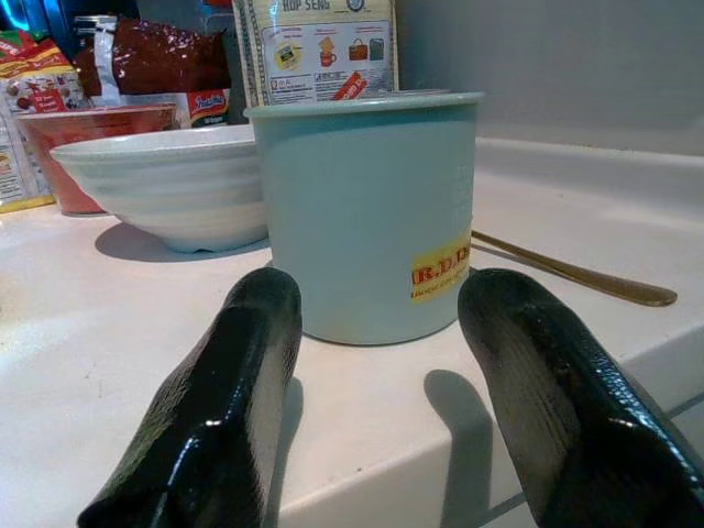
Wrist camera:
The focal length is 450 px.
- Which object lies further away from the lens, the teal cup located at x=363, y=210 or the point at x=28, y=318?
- The point at x=28, y=318
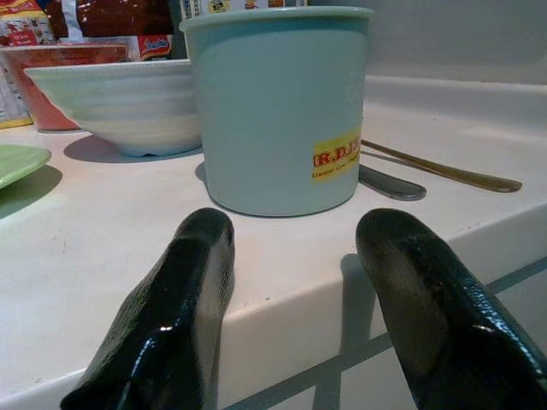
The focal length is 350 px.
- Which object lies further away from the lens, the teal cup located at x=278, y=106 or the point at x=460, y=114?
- The point at x=460, y=114
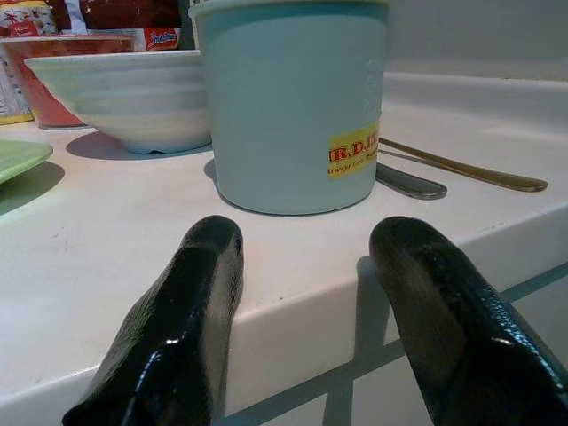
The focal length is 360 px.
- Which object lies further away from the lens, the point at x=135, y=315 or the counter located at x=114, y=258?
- The counter located at x=114, y=258
